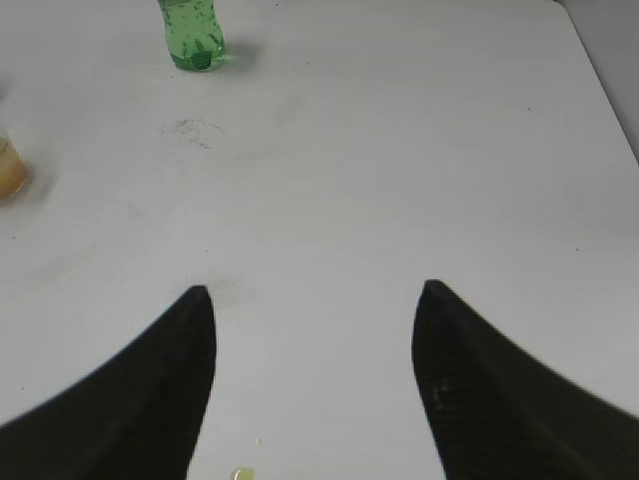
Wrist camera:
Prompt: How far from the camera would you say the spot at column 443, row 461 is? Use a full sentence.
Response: The distance from the camera to the spot at column 443, row 461 comes out to 4.1 in.

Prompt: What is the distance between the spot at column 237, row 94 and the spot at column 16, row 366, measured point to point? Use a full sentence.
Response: Between the spot at column 237, row 94 and the spot at column 16, row 366, the distance is 12.4 in.

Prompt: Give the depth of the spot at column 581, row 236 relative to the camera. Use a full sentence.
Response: The picture puts the spot at column 581, row 236 at a depth of 15.9 in.

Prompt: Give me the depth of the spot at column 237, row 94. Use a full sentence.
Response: The range from the camera to the spot at column 237, row 94 is 20.3 in.

